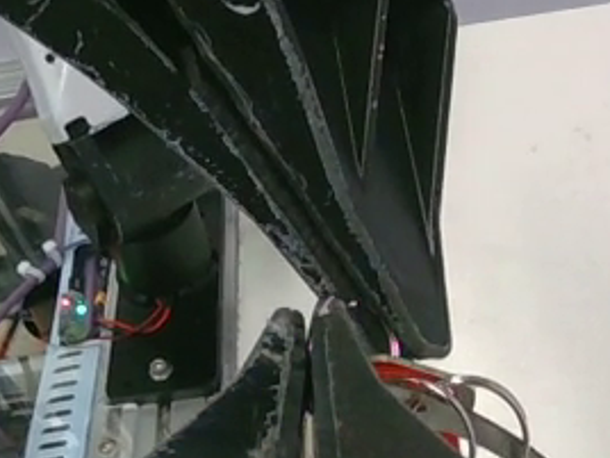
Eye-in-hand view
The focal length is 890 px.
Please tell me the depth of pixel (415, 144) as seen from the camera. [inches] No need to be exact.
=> 7 in from the camera.
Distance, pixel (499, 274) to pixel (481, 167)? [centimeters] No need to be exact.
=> About 10 cm, straight-line.
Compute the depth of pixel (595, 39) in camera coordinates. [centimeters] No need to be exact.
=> 72 cm or so.
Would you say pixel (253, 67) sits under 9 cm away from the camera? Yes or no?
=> no
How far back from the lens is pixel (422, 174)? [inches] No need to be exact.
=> 7 in, roughly.
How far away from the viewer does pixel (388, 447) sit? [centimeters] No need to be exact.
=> Its depth is about 9 cm.
